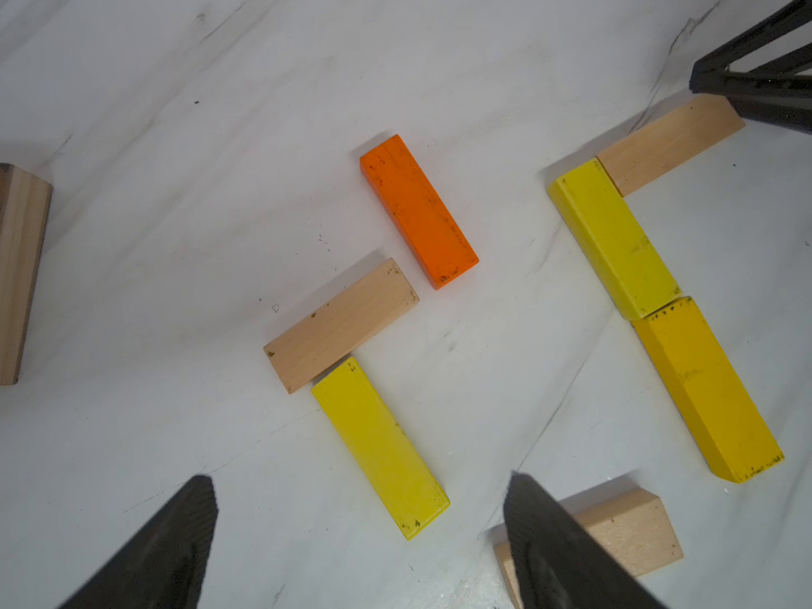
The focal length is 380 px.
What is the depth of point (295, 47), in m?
0.258
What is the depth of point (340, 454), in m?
0.215
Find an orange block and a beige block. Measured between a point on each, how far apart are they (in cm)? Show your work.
Orange block: at (417, 211), depth ≈ 22.2 cm
Beige block: at (340, 325), depth ≈ 21.3 cm
Difference across the image ≈ 7.7 cm
Depth difference = 22.2 - 21.3 = 0.9 cm
Distance = √(difference across the image² + depth difference²) = √(7.7² + 0.9²) = 7.8 cm
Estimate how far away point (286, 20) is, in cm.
26.1
